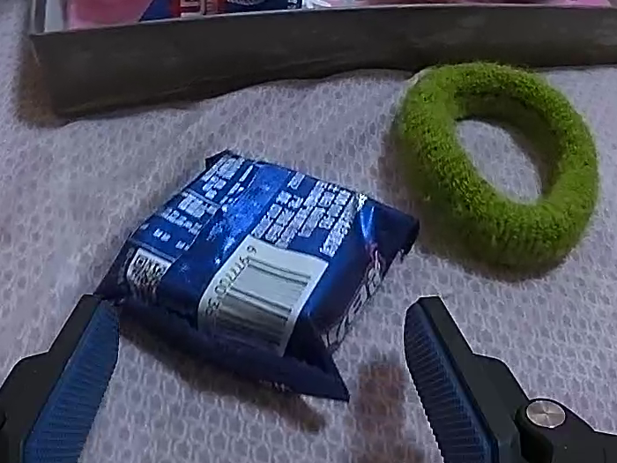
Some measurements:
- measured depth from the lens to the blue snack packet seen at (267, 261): 12.5 cm
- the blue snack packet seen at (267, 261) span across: 5.8 cm
